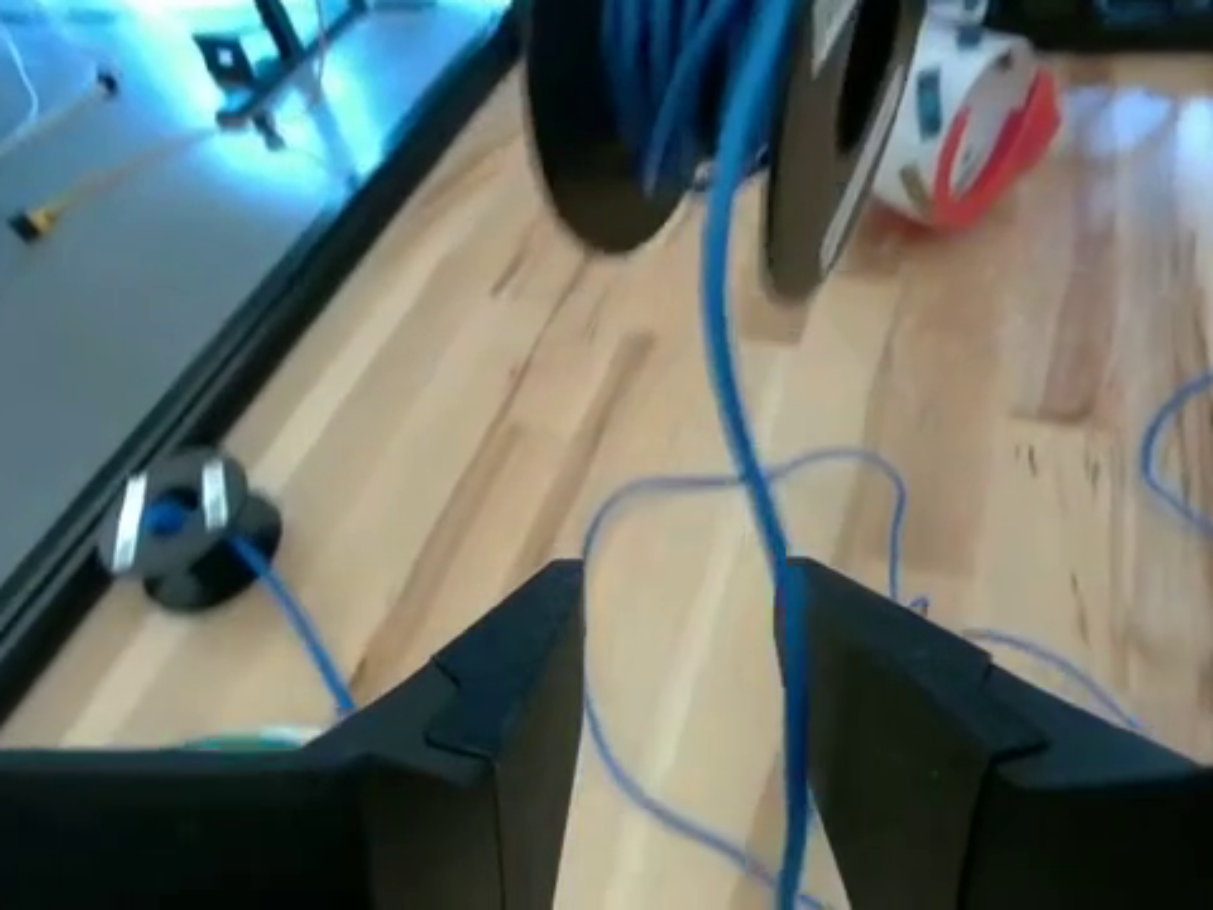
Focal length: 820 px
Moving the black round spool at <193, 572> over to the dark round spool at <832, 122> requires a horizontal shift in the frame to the right.
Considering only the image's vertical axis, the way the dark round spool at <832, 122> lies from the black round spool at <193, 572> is up.
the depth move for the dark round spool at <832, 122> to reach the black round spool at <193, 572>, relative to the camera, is farther
